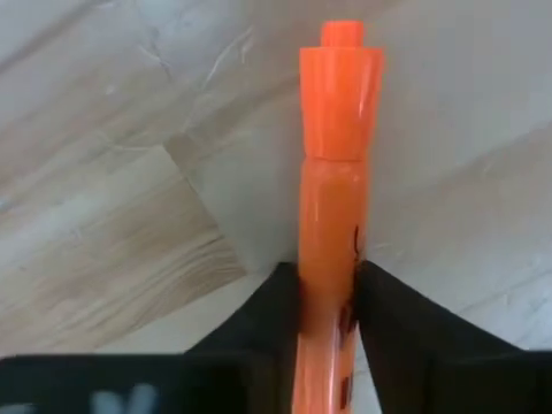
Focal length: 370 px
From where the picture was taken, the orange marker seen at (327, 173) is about 86 mm away.
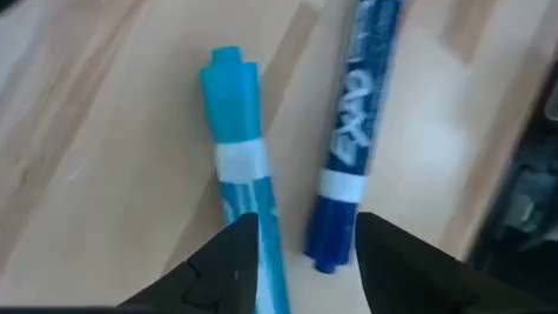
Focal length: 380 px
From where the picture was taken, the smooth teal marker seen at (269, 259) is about 126 mm away.
